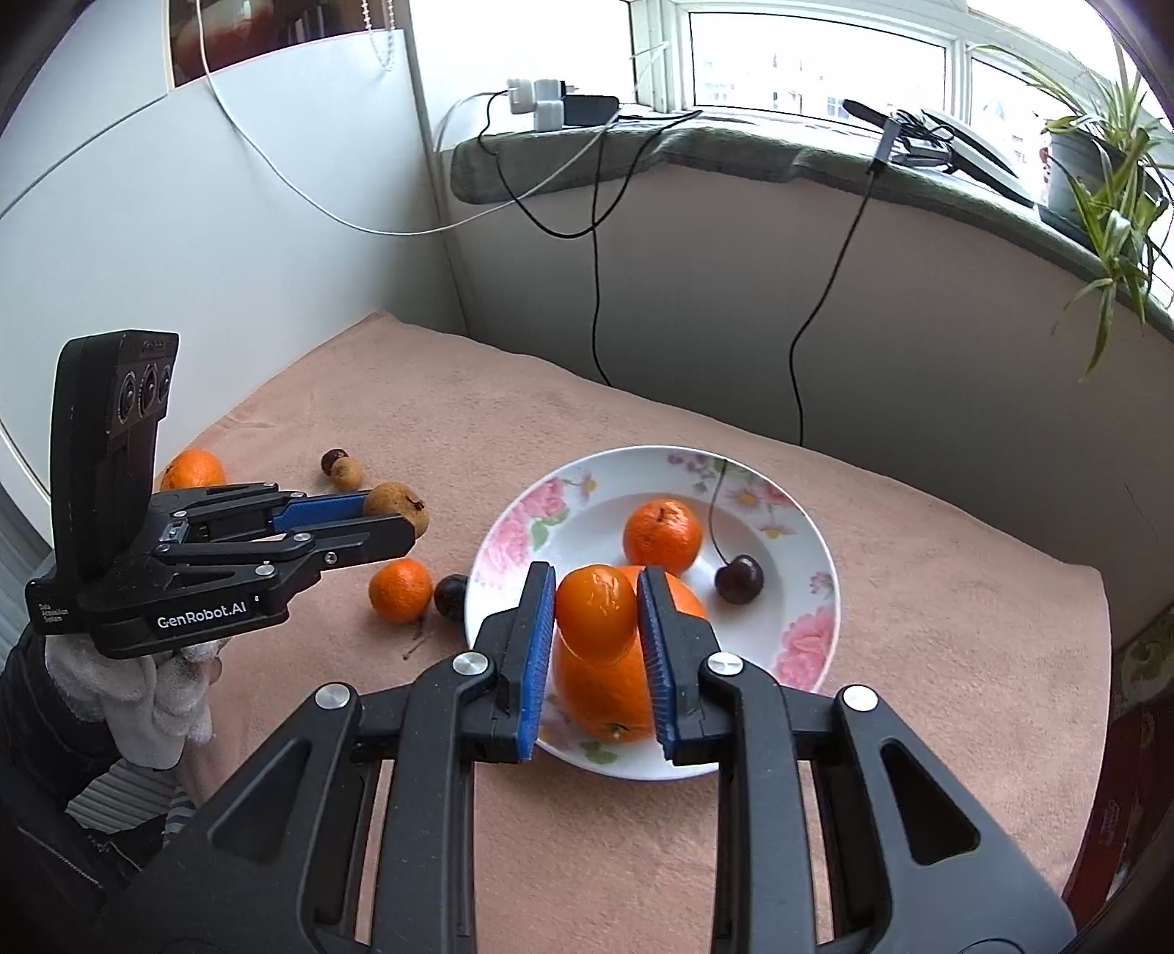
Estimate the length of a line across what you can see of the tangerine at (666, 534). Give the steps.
Actual size ≈ 3.9 cm
Edge pixels: (626, 523), (701, 544)
Size in the image = √((701 - 626)² + (544 - 523)²) = 78 px
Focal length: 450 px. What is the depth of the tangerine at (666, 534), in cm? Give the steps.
Distance from the camera = focal length · actual size / size in the image = 450 · 3.9 / 78 = 22.5 cm
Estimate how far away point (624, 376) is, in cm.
52.5
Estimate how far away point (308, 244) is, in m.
0.404
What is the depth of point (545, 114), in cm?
39.3
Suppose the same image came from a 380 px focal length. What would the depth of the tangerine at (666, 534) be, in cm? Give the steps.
Distance from the camera = focal length · actual size / size in the image = 380 · 3.9 / 78 = 19.0 cm
